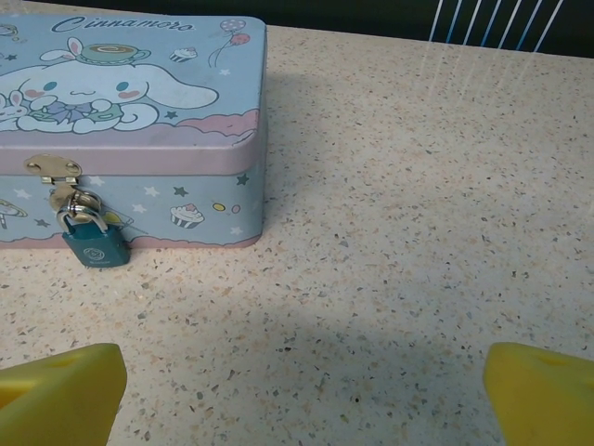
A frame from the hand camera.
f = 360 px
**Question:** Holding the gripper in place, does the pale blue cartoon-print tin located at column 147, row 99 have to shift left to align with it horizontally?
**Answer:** no

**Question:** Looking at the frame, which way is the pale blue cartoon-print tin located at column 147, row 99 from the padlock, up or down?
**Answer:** up

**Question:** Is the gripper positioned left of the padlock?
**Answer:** no

